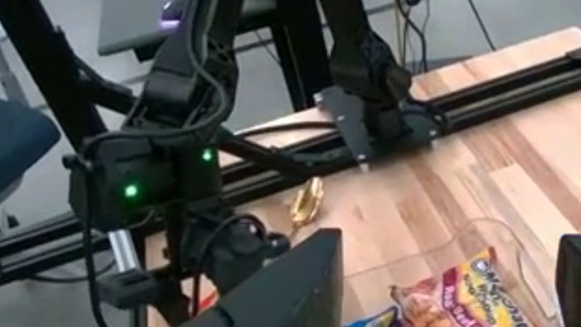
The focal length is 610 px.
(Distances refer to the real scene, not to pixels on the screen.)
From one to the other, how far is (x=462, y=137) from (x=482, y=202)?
0.142 meters

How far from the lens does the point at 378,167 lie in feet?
2.774

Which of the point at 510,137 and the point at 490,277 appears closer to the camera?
the point at 490,277

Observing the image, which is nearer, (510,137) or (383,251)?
(383,251)

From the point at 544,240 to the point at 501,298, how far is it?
18.8 cm

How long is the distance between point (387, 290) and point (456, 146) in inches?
10.52

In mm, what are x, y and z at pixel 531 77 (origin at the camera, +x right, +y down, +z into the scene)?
(376, -135, 902)

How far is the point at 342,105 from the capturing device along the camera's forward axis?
3.101ft

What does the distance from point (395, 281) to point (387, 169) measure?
8.03 inches

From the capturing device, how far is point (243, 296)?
8.0cm

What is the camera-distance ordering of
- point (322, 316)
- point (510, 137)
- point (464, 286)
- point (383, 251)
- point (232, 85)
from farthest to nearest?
point (510, 137), point (383, 251), point (232, 85), point (464, 286), point (322, 316)

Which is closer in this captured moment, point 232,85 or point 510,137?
point 232,85

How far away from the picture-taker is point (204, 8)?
56.2 centimetres

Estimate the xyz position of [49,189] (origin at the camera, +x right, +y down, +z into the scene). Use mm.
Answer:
(-895, 98, 2498)

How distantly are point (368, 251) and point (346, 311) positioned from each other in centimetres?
8.9

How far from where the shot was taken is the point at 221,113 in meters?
0.552

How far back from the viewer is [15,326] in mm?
2003

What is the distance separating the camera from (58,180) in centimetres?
252.8

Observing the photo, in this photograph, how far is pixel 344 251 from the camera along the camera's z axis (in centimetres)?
73.9

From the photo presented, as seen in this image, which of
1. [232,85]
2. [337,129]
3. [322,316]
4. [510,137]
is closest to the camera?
[322,316]

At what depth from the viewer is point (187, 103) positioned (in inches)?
21.79

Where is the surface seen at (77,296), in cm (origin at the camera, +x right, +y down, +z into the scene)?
(-64.7, 41.2, 203.7)

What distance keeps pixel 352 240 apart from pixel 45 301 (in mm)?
1584
